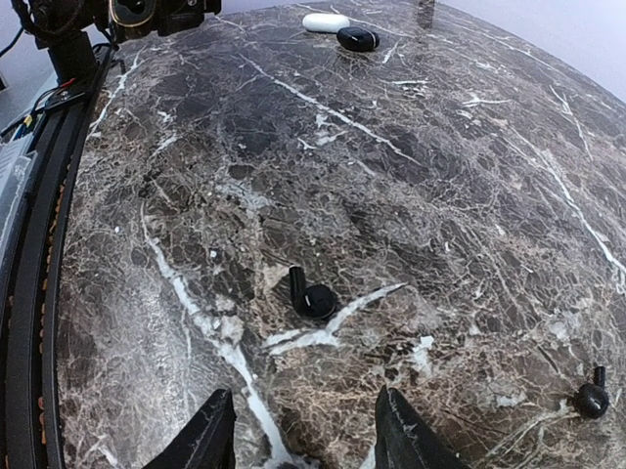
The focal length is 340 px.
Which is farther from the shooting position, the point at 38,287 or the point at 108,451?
the point at 38,287

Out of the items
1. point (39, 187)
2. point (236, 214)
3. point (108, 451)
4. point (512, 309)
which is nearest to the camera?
point (108, 451)

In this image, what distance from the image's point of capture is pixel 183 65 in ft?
1.17

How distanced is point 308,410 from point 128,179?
0.639 feet

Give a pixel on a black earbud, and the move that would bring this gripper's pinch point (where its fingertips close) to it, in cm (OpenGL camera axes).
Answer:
(313,297), offset (0.4, 2.6, -4.7)

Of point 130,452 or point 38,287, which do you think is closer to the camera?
point 130,452

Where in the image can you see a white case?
[326,21]

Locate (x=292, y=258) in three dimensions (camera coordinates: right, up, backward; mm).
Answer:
(-5, -12, -169)

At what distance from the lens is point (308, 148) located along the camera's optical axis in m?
0.23

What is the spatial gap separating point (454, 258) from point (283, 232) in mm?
93

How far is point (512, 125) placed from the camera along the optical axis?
251mm

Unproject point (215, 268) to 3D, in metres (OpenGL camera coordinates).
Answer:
(-0.045, -0.017, -0.167)

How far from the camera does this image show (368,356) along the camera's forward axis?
0.14 m

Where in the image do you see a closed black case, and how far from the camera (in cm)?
[357, 39], 34.3 cm

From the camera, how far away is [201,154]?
0.754 ft

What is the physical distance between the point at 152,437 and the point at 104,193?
0.17m

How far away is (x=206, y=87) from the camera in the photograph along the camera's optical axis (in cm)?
30.6

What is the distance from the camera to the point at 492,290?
0.495ft

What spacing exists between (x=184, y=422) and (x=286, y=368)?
0.05 m

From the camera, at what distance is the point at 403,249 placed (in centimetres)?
17.0
